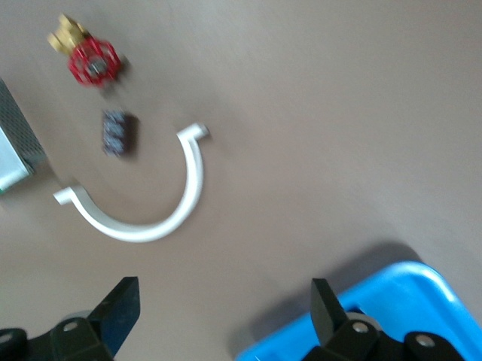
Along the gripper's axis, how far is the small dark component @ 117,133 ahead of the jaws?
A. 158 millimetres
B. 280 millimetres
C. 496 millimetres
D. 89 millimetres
A. 158 millimetres
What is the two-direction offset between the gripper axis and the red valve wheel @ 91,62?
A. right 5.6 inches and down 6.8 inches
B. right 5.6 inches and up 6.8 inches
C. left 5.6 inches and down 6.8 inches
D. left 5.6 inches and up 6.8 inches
D. left 5.6 inches and up 6.8 inches
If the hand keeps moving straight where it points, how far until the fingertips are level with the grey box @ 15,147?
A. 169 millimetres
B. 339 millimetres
A. 169 millimetres
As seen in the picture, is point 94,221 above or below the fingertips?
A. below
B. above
B. above
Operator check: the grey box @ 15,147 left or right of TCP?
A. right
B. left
B. left
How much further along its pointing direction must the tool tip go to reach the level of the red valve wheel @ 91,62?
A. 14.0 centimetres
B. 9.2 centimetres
A. 14.0 centimetres
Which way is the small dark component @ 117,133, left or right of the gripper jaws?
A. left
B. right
A. left
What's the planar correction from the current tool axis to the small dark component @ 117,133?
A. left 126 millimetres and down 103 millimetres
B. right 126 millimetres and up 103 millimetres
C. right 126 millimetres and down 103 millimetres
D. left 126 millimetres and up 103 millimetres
D. left 126 millimetres and up 103 millimetres
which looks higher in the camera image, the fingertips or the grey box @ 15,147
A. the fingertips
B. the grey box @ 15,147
B. the grey box @ 15,147
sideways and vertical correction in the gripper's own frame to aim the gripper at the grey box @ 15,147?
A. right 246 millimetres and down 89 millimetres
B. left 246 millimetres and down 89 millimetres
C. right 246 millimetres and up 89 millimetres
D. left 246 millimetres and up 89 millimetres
D. left 246 millimetres and up 89 millimetres
